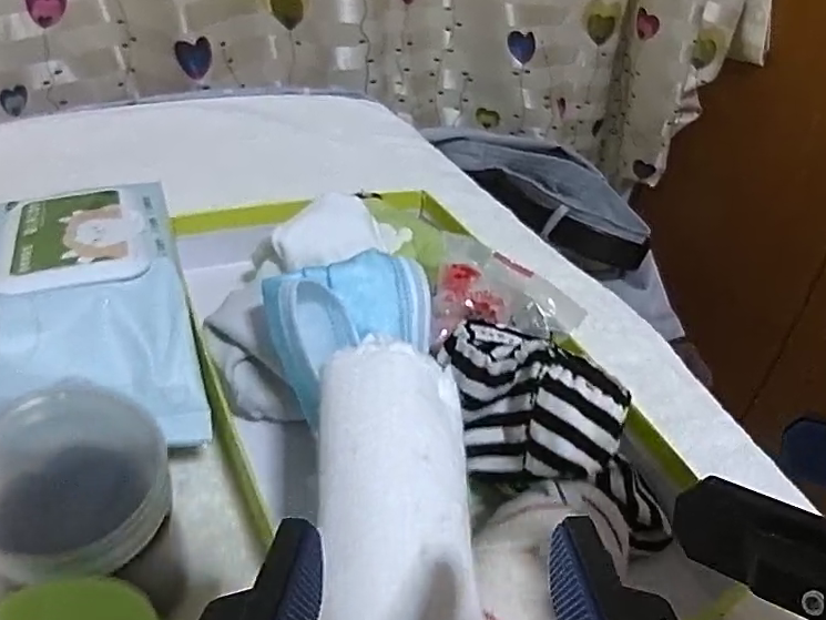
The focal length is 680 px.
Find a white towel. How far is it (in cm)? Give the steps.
Pixel: (393, 498)
Endpoints: (318, 508), (467, 512)
Span in the image = √((467 - 318)² + (512 - 508)²) = 149 px
True span ≈ 4.0 cm
Distance from the camera = focal length × true span / span in the image = 680 × 4.0 / 149 = 18.3 cm
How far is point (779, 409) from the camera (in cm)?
100.7
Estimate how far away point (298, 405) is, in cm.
26.3
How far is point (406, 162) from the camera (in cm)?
50.8
